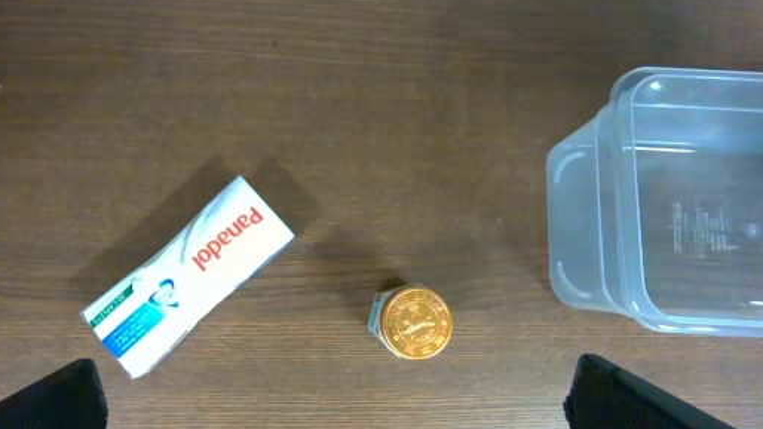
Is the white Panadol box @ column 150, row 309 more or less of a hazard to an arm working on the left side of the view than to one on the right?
more

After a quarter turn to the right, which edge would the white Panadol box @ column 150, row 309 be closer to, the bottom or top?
top

